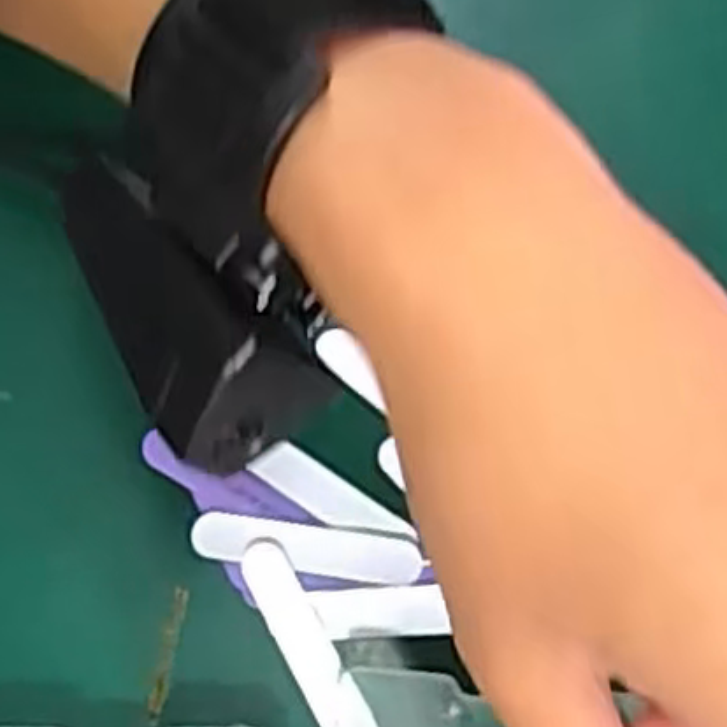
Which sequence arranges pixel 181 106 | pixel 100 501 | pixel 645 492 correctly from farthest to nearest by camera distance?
1. pixel 100 501
2. pixel 181 106
3. pixel 645 492

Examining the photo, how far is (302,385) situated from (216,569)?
6.1 centimetres

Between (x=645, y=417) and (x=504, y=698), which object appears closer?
(x=645, y=417)

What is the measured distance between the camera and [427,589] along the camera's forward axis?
27.3 cm

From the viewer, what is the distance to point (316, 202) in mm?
196

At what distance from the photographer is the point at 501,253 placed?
18.6 centimetres

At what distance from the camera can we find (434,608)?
273 mm

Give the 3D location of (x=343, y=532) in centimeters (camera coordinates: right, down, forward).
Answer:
(-0.5, 3.7, 27.7)

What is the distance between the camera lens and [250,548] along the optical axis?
0.904ft

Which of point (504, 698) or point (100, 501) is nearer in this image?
point (504, 698)

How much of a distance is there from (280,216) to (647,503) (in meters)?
0.076

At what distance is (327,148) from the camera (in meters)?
0.195

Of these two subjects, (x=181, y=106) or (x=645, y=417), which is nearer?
(x=645, y=417)

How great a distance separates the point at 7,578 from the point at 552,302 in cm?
15.3

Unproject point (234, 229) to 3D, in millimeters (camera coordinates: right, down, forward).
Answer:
(-24, -25, 220)

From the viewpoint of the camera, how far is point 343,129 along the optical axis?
19.6 cm

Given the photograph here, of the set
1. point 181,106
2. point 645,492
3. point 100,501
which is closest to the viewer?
point 645,492

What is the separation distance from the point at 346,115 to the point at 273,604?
0.403 ft

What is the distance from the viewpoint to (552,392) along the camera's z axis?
18.1cm

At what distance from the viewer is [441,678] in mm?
261

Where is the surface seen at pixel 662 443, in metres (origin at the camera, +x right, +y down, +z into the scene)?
(0.044, 0.011, 0.181)

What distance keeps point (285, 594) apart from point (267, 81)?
0.125 meters
